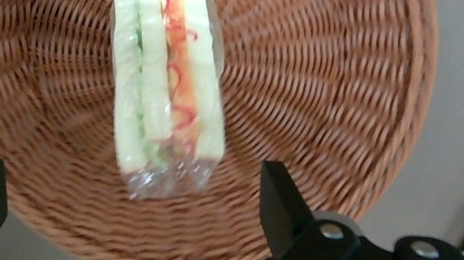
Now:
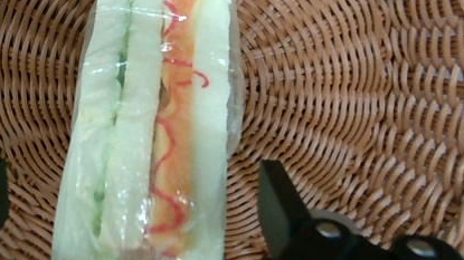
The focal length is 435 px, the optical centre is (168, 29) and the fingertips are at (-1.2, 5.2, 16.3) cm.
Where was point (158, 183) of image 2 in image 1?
[176, 101]
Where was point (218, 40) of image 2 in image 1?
[199, 9]
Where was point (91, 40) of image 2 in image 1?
[115, 25]
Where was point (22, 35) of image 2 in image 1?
[63, 41]
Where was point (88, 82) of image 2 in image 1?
[119, 50]
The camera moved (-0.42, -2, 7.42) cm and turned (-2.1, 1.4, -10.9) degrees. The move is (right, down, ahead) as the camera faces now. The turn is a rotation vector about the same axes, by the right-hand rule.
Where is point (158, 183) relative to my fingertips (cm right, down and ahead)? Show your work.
Same point in image 1: (176, 101)
Lens distortion: small
Without the rotation = (176, 101) rotated by (2.1, -1.4, 10.9) degrees = (153, 84)
Shift in y = 84 - 183 = -99 px
Pixels from centre = 84 - 29 = 55 px
Depth = (focal length * move down - pixels from centre * move ahead) / shift = (435 * (-2) - 55 * 7.42) / (-99) = (-870 - 408.1) / (-99) = -1278.1 / (-99) = 12.9 cm
Right of the camera = (x - centre x) * depth / focal length = (158 - 168) * 12.9 / 435 = -0.3 cm
Down from the camera = (y - centre y) * depth / focal length = (183 - 29) * 12.9 / 435 = 4.6 cm
Offset = (right, down, depth) - fingertips = (-0.3, 4.6, 12.9) - (-1.2, 5.2, 16.3) = (0.9, -0.6, -3.4) cm
Between the fingers? maybe
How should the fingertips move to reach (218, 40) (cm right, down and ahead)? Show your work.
Same point in image 1: (199, 9)
Lens distortion: small
Without the rotation = (199, 9) rotated by (2.1, -1.4, 10.9) degrees = (193, -2)
Shift in y = -2 - 40 = -42 px
Pixels from centre = -2 - 29 = -31 px
Depth = (focal length * move down - pixels from centre * move ahead) / shift = (435 * (-2) - (-31) * 7.42) / (-42) = (-870 - (-230.02)) / (-42) = -639.98 / (-42) = 15.2 cm
Right of the camera = (x - centre x) * depth / focal length = (218 - 168) * 15.2 / 435 = 1.7 cm
Down from the camera = (y - centre y) * depth / focal length = (40 - 29) * 15.2 / 435 = 0.4 cm
Offset = (right, down, depth) - fingertips = (1.7, 0.4, 15.2) - (-1.2, 5.2, 16.3) = (2.9, -4.8, -1.1) cm
Between the fingers? no
